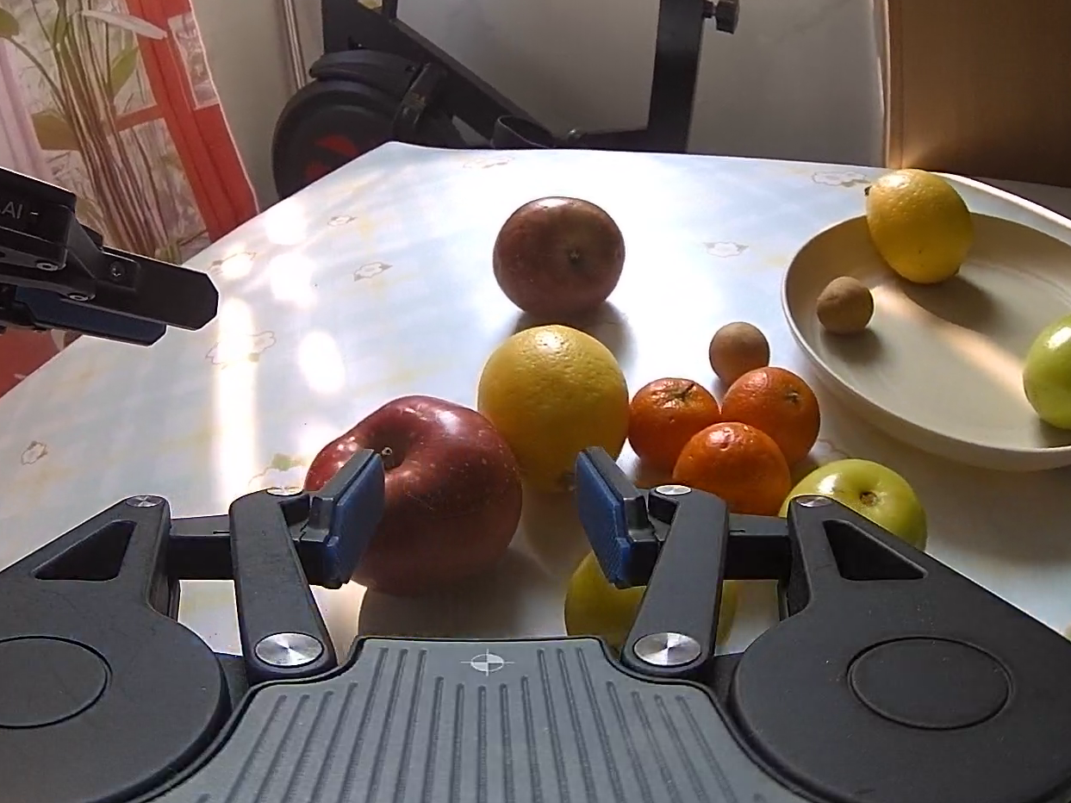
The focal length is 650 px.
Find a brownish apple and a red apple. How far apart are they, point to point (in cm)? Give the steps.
Brownish apple: at (559, 254), depth ≈ 30.1 cm
Red apple: at (437, 497), depth ≈ 17.0 cm
Difference in the image plane ≈ 9.1 cm
Depth difference = 30.1 − 17.0 = 13.1 cm
Total distance = √(difference in the image plane² + depth difference²) = √(9.1² + 13.1²) = 16.0 cm
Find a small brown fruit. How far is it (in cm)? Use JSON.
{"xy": [846, 303], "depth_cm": 25.0}
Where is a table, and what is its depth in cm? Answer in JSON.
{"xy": [355, 260], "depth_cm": 44.1}
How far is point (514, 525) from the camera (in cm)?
18.4
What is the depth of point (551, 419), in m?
0.206
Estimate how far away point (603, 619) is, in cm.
13.2
